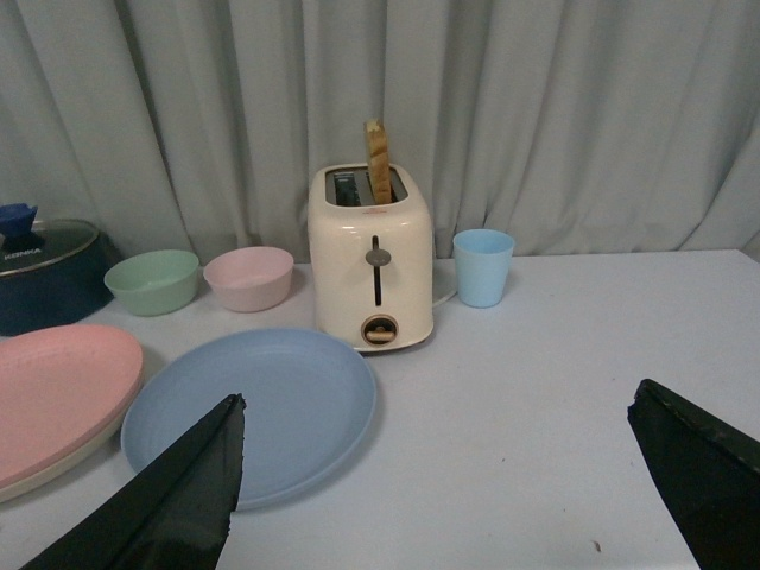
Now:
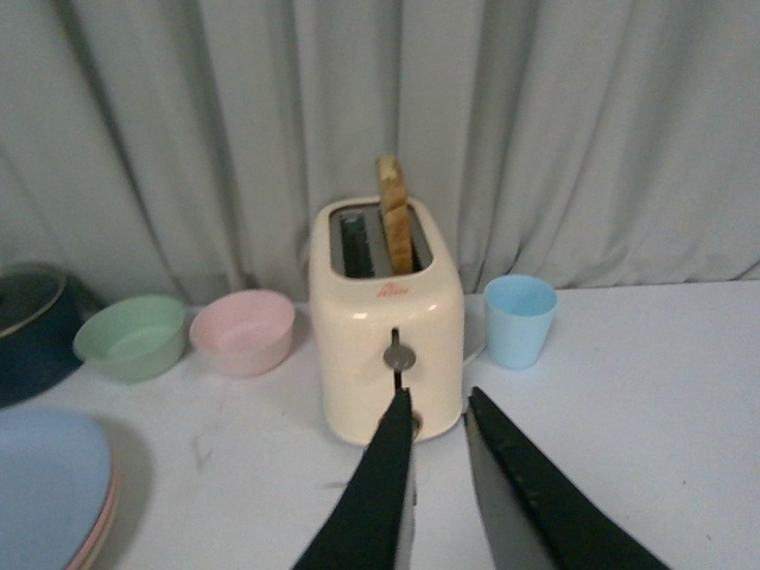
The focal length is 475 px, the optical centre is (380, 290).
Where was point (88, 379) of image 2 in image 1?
[113, 313]
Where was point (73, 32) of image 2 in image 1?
[125, 21]
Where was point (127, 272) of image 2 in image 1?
[150, 229]
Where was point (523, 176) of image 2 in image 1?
[485, 147]
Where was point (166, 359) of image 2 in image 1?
[181, 299]
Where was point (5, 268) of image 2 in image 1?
[45, 223]
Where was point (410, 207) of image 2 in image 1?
[392, 168]
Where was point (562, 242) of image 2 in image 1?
[522, 209]
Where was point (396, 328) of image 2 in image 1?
[375, 236]
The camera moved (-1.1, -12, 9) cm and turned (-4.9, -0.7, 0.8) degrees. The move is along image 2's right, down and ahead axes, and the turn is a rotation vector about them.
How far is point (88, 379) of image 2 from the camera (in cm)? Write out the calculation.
Same point in image 1: (113, 313)
Lens distortion: small
With the camera's turn undone = (113, 313) rotated by (4.9, 0.7, -0.8) degrees = (121, 276)
Parallax in y = 276 - 379 = -103 px
Pixels from centre = 276 - 290 = -14 px
Depth = (focal length * move down - pixels from centre * move ahead) / parallax = (475 * (-12) - (-14) * 9) / (-103) = (-5700 - (-126)) / (-103) = -5574 / (-103) = 54.1 cm
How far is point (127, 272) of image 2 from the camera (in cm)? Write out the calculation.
Same point in image 1: (150, 229)
Lens distortion: small
With the camera's turn undone = (150, 229) rotated by (4.9, 0.7, -0.8) degrees = (153, 191)
Parallax in y = 191 - 272 = -81 px
Pixels from centre = 191 - 290 = -99 px
Depth = (focal length * move down - pixels from centre * move ahead) / parallax = (475 * (-12) - (-99) * 9) / (-81) = (-5700 - (-891)) / (-81) = -4809 / (-81) = 59.4 cm
